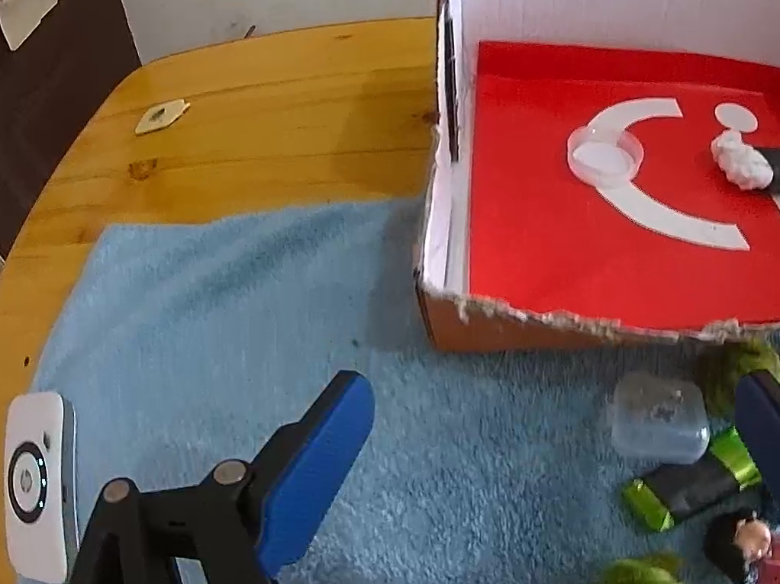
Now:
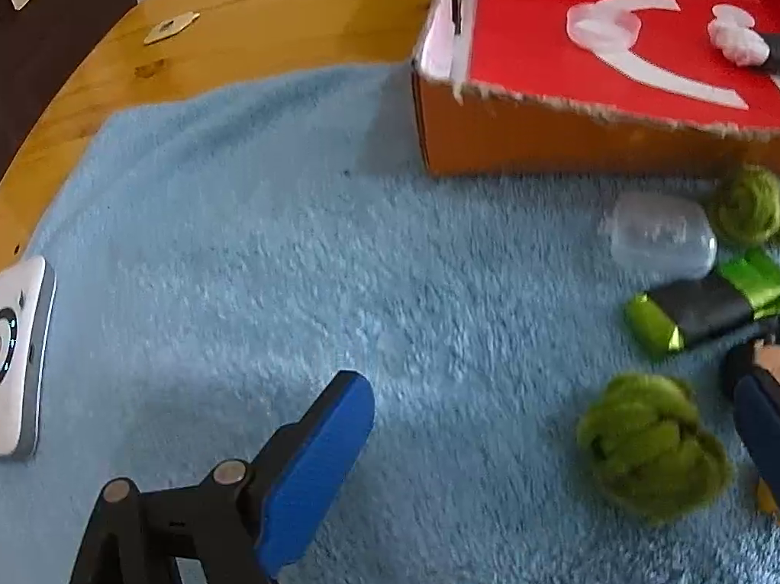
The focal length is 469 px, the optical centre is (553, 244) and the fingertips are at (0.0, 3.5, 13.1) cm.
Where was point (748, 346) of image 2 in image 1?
[731, 522]
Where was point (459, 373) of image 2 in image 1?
[477, 550]
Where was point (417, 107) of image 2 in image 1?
[421, 306]
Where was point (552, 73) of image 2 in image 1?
[554, 224]
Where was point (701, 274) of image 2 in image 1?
[694, 458]
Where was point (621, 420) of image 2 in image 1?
out of view
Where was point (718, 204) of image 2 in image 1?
[714, 382]
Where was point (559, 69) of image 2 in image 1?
[561, 218]
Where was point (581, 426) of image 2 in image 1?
out of view
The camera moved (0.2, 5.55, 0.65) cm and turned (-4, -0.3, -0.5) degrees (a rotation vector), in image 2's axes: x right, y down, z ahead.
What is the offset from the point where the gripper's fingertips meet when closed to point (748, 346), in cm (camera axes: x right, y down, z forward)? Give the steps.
Match in image 1: (731, 522)
Lens distortion: too large to triangulate
Depth ≈ 12.9 cm
Right of the camera ≈ 5.8 cm
Down from the camera ≈ 3.0 cm
Offset = (right, down, depth) - fingertips = (5.8, 3.0, 12.9) - (0.0, 3.5, 13.1) = (5.8, -0.5, -0.2) cm
Between the fingers? no
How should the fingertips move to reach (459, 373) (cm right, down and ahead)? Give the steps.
Match in image 1: (477, 550)
Lens distortion: too large to triangulate
Depth ≈ 13.1 cm
Right of the camera = (x - centre x) × depth / focal length = (459 - 553) × 13.1 / 469 = -2.6 cm
Down from the camera = (y - centre y) × depth / focal length = (373 - 244) × 13.1 / 469 = 3.6 cm
Offset = (right, down, depth) - fingertips = (-2.6, 3.6, 13.1) - (0.0, 3.5, 13.1) = (-2.6, 0.1, 0.0) cm
Between the fingers? maybe
